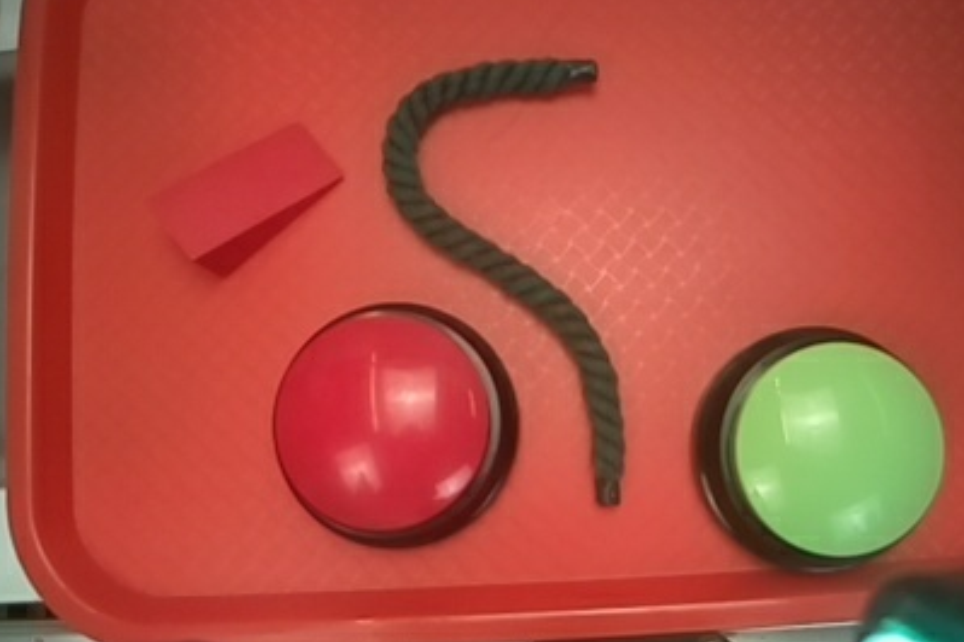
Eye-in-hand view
object width the red button = 8 cm
depth at the red button = 26 cm
